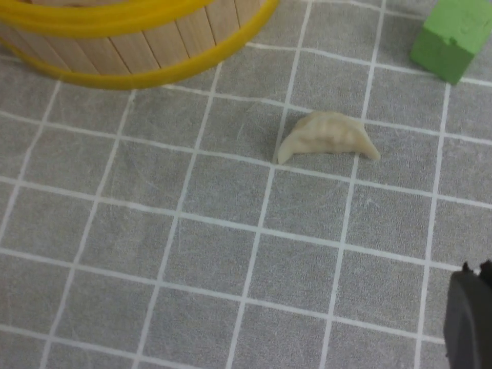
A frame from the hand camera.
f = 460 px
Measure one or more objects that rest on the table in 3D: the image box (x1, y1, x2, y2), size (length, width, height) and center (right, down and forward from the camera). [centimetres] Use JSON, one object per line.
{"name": "beige crescent-shaped object", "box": [277, 111, 381, 165], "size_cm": [5.8, 2.4, 2.5], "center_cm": [4.7, -2.6, 26.6]}

